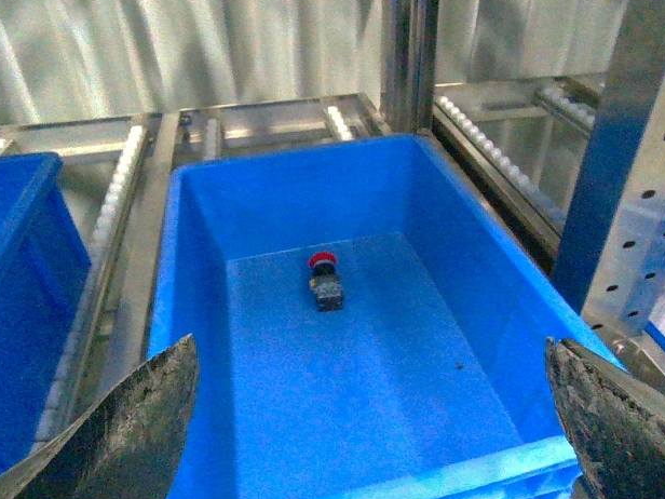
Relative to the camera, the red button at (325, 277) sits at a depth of 581 mm.
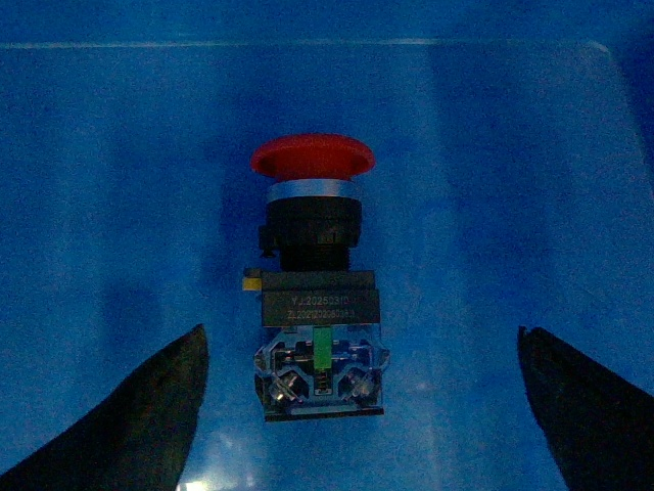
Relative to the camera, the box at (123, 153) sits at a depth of 152 mm.
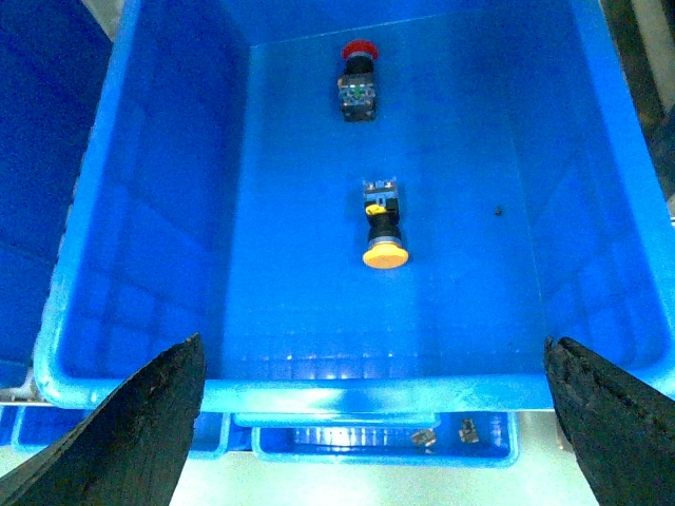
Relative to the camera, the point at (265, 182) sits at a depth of 443 mm.
